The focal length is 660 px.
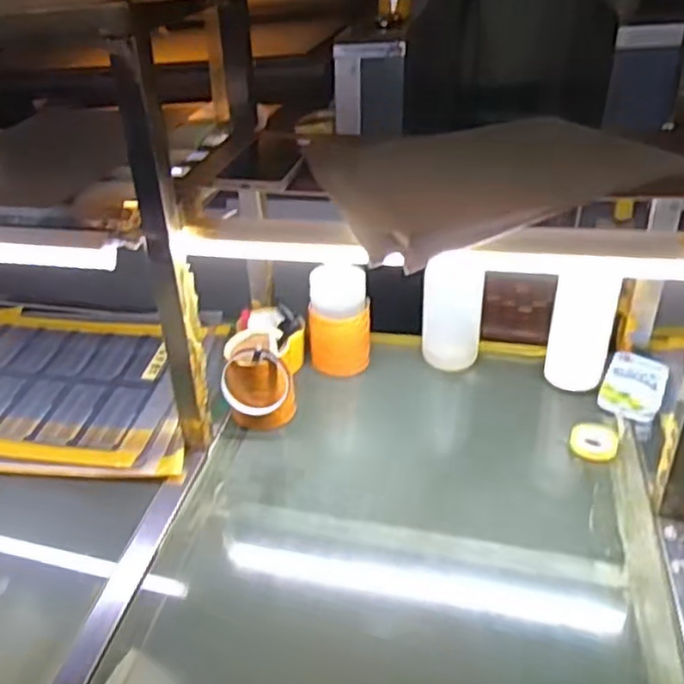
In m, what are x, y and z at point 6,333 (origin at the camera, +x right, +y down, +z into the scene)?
(-0.523, -0.012, 0.955)

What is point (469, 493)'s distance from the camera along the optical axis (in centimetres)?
75.5

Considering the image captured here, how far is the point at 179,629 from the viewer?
590 mm

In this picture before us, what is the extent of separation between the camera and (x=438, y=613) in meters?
0.620

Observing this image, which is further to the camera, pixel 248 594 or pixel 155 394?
pixel 155 394

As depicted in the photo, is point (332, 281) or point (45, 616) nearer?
point (45, 616)

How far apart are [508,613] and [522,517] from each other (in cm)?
12.1

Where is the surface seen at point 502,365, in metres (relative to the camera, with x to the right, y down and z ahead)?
(0.199, 0.029, 0.914)

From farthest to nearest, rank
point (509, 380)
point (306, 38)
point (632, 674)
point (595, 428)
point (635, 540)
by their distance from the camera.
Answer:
point (306, 38), point (509, 380), point (595, 428), point (635, 540), point (632, 674)

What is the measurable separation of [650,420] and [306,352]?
0.412 meters

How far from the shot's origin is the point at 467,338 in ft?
2.925

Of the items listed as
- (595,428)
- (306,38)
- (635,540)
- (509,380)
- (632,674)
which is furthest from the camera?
(306,38)

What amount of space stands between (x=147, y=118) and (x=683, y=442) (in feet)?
1.872

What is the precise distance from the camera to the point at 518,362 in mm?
916

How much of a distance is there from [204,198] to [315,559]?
1.278ft

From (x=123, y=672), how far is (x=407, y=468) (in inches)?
14.84

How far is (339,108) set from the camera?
5.076 feet

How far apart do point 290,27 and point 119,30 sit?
1249mm

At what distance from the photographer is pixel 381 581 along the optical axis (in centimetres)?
64.4

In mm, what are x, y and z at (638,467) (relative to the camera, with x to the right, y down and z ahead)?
(304, 131, 774)

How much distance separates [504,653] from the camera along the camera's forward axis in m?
0.594

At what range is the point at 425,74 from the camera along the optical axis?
2.351 meters
